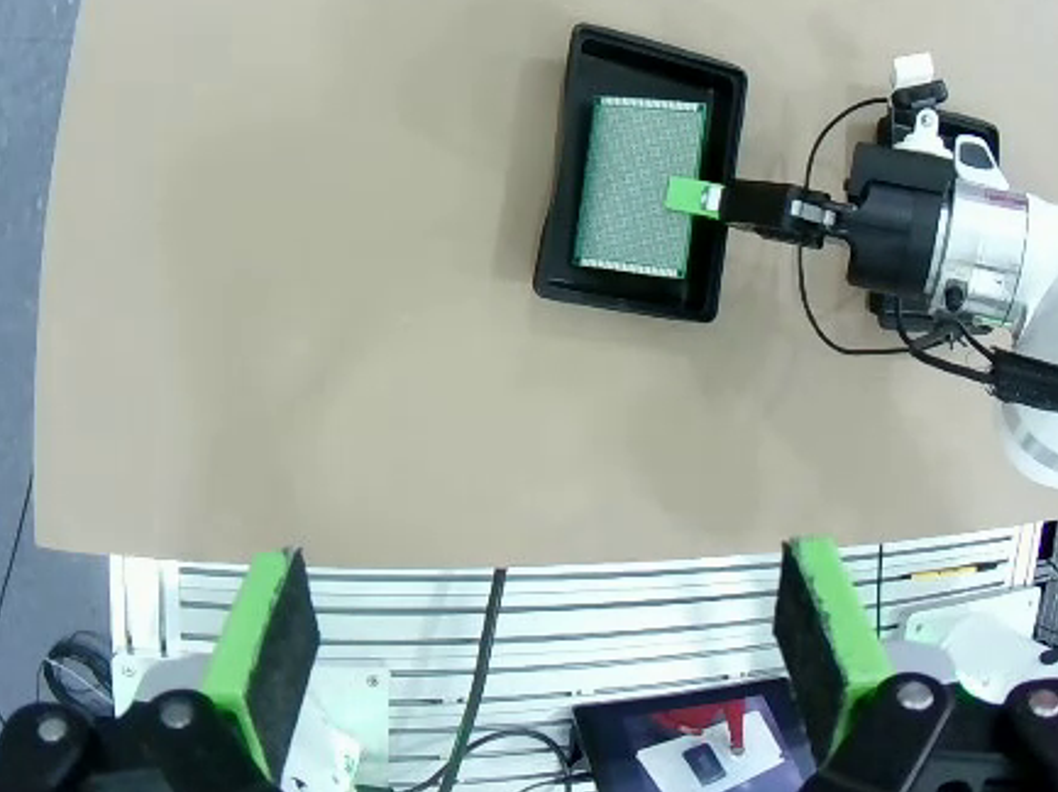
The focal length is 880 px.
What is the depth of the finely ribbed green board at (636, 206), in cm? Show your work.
Physical size ≈ 12.7 cm
Edges: (628, 272), (651, 100)
Apparent size = √((651 - 628)² + (272 - 100)²) = 174 px
Depth = focal length × physical size / apparent size = 880 × 12.7 / 174 = 64.2 cm
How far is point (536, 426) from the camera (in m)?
0.61
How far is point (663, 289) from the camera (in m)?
0.64
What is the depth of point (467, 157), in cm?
58.5
